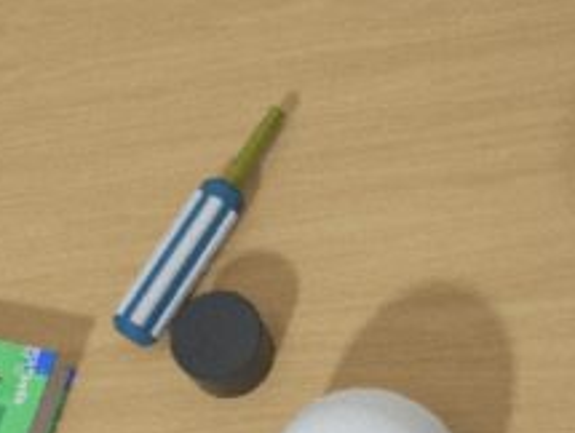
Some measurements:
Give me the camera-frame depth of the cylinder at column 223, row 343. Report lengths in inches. 13
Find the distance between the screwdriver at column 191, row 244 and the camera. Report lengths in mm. 371
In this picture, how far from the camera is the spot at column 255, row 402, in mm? 355
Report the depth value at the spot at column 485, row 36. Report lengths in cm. 42
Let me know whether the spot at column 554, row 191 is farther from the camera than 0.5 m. no
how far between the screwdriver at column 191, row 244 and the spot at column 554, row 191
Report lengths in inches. 6
